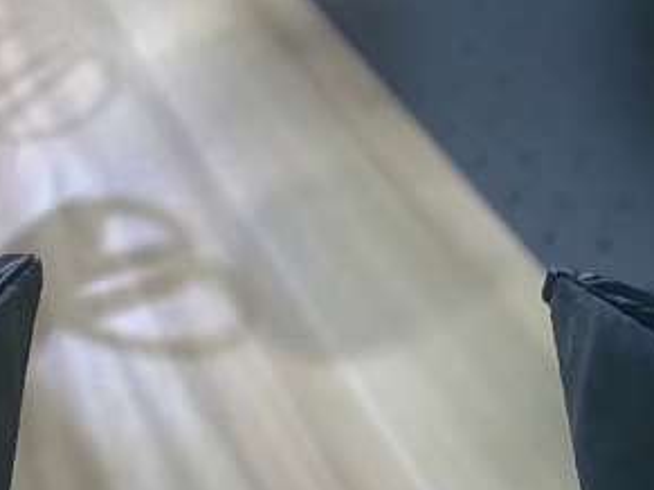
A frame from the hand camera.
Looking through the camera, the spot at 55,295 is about 36.1 cm away.
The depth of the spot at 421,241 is 39.5 cm.
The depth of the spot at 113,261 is 37.5 cm.
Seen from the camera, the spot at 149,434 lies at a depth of 32.6 cm.
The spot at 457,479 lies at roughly 32.6 cm from the camera.
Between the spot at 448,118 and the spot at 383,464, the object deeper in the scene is the spot at 448,118.
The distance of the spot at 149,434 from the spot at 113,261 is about 8.4 cm.
